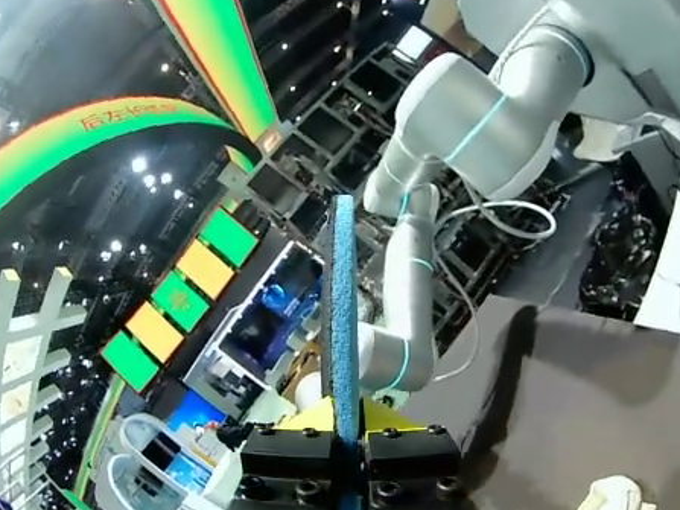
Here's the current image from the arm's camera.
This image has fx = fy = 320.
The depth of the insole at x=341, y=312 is 10 centimetres.
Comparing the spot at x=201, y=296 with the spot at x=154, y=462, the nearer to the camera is the spot at x=154, y=462.
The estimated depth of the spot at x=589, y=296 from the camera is 125 centimetres.
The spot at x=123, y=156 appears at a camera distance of 427 centimetres.
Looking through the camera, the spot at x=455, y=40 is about 547 centimetres away.
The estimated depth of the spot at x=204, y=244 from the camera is 677 centimetres.
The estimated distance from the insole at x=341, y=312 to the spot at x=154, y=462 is 645 centimetres.
